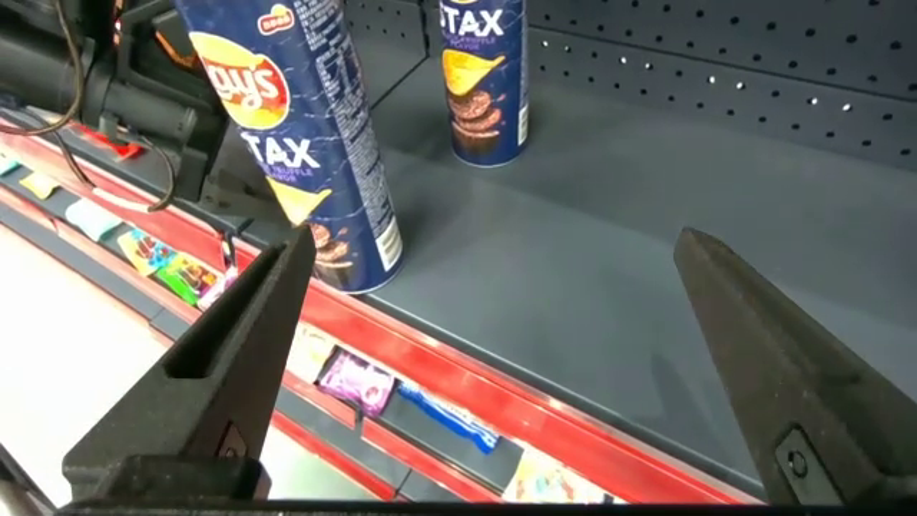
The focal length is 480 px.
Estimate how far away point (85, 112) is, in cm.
29.2
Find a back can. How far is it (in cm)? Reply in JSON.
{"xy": [272, 43], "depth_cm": 18.0}
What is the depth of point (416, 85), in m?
0.477
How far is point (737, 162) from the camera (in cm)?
37.7
